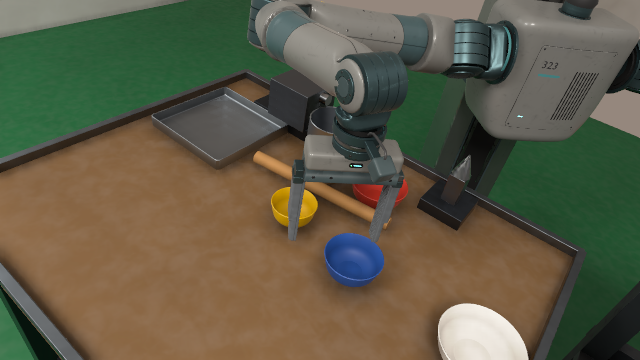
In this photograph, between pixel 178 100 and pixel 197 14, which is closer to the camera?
pixel 178 100

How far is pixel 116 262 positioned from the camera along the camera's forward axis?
0.750 metres

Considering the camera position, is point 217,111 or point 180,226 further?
point 217,111

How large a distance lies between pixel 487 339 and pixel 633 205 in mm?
2285

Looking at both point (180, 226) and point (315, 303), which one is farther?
point (180, 226)

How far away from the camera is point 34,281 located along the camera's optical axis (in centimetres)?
70.0

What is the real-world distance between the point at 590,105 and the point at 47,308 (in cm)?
119.0

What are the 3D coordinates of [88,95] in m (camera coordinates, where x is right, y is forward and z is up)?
(-1.337, 2.515, 0.488)

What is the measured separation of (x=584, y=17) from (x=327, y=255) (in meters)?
0.752

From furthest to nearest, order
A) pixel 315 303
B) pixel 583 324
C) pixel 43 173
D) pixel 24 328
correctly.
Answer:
pixel 583 324
pixel 24 328
pixel 43 173
pixel 315 303

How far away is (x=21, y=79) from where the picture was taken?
100.11 inches

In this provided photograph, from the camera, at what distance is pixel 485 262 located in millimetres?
874

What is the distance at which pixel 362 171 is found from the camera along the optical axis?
0.578m

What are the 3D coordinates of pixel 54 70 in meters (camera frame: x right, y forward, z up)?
(-1.628, 2.670, 0.671)

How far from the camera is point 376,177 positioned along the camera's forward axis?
492 millimetres

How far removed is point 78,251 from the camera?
29.75 inches

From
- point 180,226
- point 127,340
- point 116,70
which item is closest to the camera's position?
point 127,340

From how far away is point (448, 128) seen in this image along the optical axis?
4.190 ft

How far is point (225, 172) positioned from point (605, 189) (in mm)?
2443

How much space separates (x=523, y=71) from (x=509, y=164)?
1776mm

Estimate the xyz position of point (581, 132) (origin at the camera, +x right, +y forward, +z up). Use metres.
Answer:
(1.823, 3.037, 0.331)

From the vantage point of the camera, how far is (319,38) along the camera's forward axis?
22.16 inches

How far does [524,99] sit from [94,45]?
2929 mm
